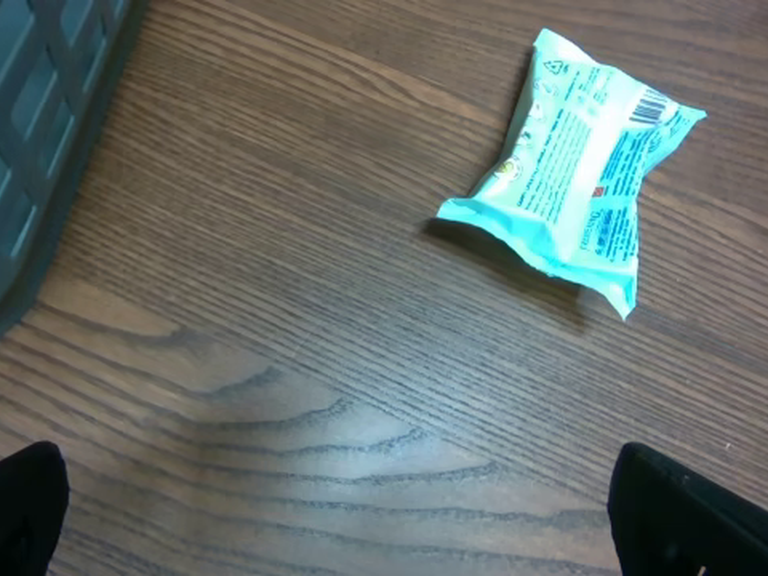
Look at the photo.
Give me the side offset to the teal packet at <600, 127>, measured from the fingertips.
12.0 cm to the right
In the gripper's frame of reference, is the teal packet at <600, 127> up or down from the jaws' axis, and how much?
3.6 cm up
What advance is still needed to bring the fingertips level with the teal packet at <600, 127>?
16.7 cm
